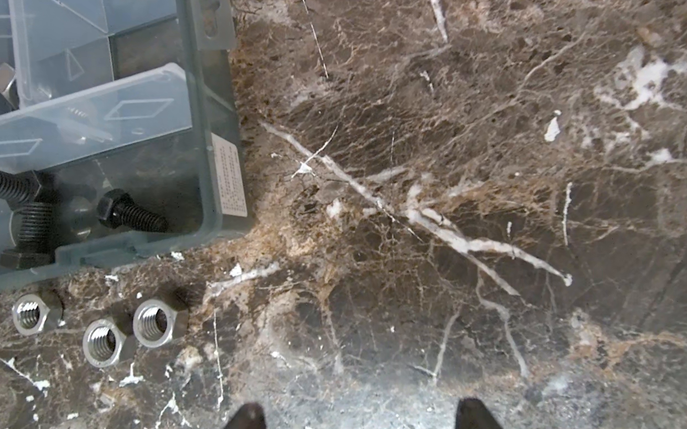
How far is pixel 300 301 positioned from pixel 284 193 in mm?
53

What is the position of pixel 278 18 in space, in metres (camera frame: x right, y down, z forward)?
(-0.035, -0.103, 0.210)

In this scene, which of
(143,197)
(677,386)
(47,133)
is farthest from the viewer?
(143,197)

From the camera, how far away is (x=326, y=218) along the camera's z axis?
19.5 centimetres

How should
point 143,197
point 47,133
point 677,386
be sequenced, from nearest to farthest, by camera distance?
point 677,386 < point 47,133 < point 143,197

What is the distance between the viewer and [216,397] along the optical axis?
0.201 meters

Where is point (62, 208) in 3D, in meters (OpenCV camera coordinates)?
(-0.163, -0.004, 0.228)

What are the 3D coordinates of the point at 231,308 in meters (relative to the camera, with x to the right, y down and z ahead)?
(-0.058, 0.047, 0.203)

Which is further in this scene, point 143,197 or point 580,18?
point 143,197

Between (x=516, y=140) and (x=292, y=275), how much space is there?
12.9 cm

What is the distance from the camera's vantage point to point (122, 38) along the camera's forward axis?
228 millimetres

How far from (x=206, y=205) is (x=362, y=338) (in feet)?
0.311

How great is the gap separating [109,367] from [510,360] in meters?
0.212

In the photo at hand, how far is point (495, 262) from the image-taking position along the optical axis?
0.176 meters

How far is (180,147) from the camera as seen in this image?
8.45 inches

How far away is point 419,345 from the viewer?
18.1cm

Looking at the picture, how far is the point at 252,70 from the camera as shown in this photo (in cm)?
21.1

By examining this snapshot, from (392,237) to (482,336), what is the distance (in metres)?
0.061

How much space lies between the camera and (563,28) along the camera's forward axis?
0.177 metres

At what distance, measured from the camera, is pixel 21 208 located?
0.721 ft

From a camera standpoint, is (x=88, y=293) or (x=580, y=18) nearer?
(x=580, y=18)

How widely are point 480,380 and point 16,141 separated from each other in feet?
0.815
